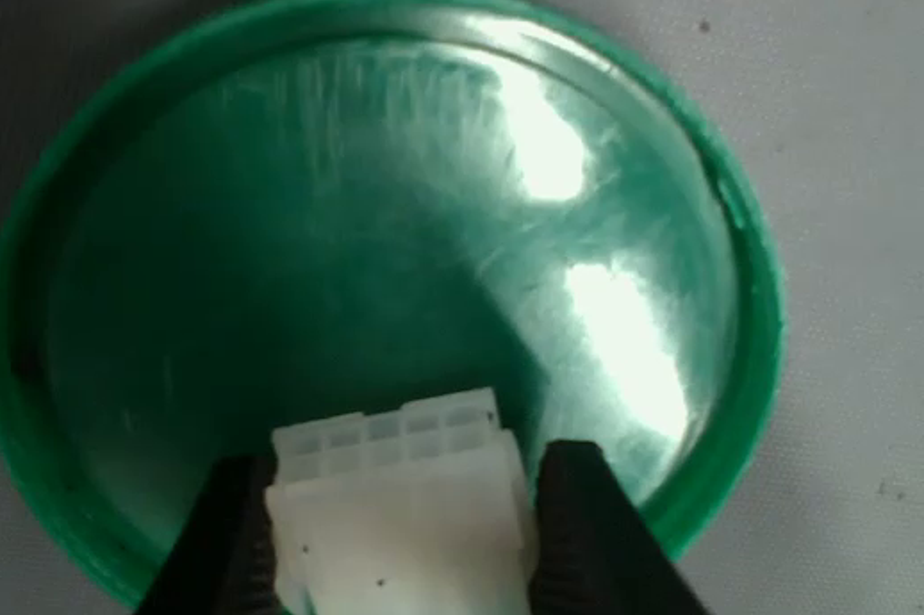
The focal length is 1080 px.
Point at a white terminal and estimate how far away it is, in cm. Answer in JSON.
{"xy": [402, 517], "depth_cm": 11.3}
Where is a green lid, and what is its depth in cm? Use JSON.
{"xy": [371, 287], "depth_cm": 11.9}
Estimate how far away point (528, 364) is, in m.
0.12
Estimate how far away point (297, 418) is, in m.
0.12
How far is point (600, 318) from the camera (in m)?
0.12
